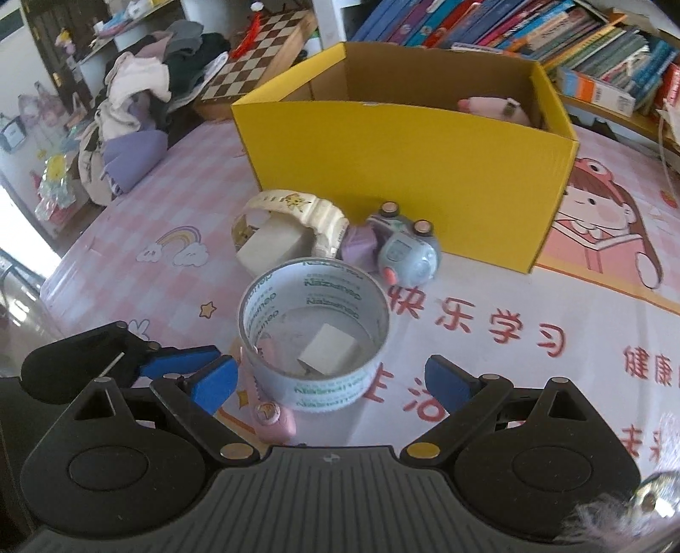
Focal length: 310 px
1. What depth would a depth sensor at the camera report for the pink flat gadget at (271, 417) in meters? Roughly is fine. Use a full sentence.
Measured from the camera, the pink flat gadget at (271, 417) is 0.17 m away.
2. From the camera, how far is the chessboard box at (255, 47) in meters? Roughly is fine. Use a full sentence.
From where the picture was taken, the chessboard box at (255, 47) is about 0.46 m away.
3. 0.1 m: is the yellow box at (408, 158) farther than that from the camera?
yes
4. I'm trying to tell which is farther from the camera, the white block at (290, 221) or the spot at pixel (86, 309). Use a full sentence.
Comparing the white block at (290, 221) with the spot at pixel (86, 309), the object at greater depth is the spot at pixel (86, 309).
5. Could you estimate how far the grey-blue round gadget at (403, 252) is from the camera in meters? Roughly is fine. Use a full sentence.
Measured from the camera, the grey-blue round gadget at (403, 252) is 0.20 m away.
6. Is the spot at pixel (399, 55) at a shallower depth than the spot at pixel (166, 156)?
yes
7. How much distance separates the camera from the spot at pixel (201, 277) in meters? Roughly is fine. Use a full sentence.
The camera is separated from the spot at pixel (201, 277) by 0.27 m.
